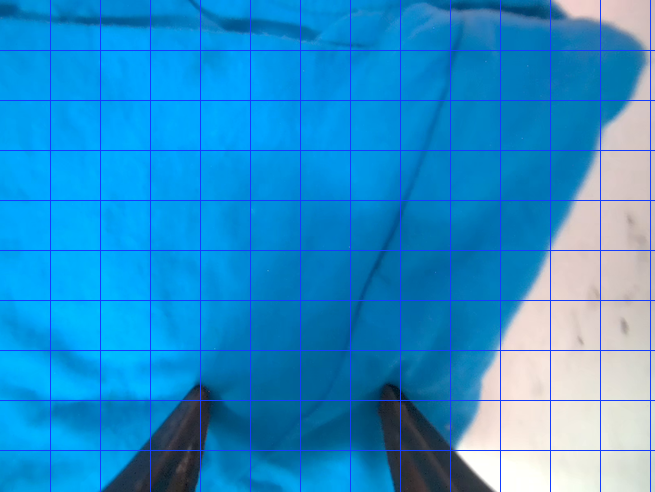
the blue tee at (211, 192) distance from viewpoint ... 8.2 cm
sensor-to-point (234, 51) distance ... 7.8 cm
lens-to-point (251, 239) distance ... 8.6 cm
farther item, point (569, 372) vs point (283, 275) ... point (569, 372)
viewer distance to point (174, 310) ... 8.4 cm
